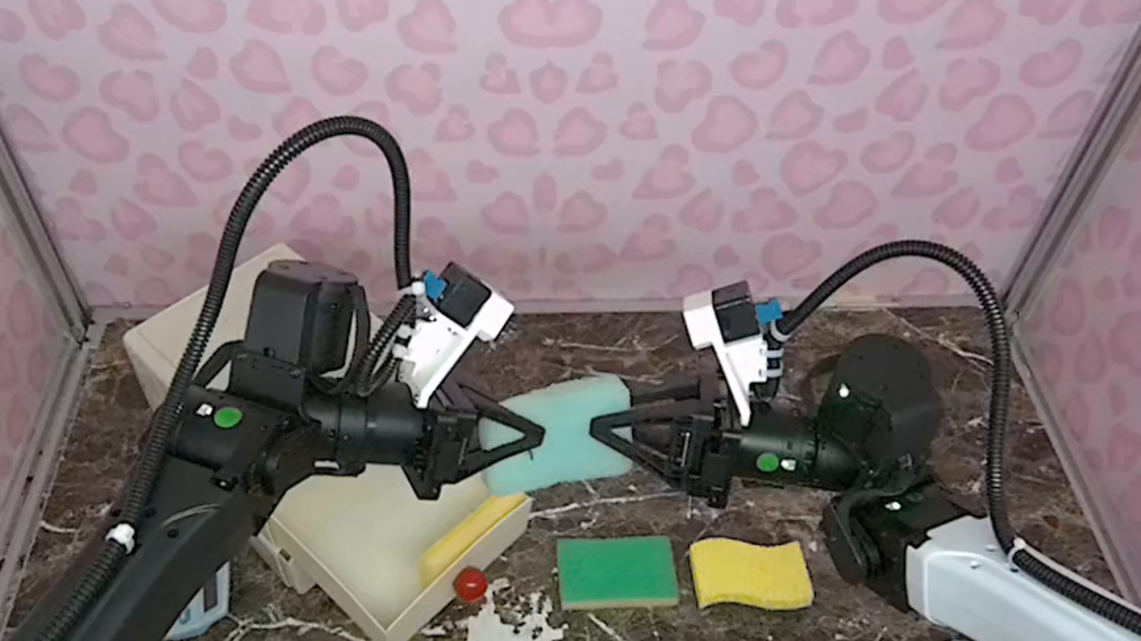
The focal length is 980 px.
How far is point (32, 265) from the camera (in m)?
1.171
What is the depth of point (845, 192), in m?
1.149
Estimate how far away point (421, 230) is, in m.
1.190
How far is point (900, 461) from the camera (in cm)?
64.6
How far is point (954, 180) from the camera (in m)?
1.140
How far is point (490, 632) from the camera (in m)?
0.954
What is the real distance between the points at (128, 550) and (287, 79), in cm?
67.6
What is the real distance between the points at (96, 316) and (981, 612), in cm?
108.6
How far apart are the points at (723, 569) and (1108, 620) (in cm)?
47.9
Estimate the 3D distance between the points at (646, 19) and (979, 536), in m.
0.622
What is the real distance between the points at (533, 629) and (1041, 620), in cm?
51.1
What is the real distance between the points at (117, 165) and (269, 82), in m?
0.213
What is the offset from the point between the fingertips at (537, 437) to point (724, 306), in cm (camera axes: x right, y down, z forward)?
12.2, -9.1, -5.9
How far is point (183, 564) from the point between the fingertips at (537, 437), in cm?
29.0
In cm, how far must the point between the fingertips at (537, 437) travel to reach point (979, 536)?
29.5
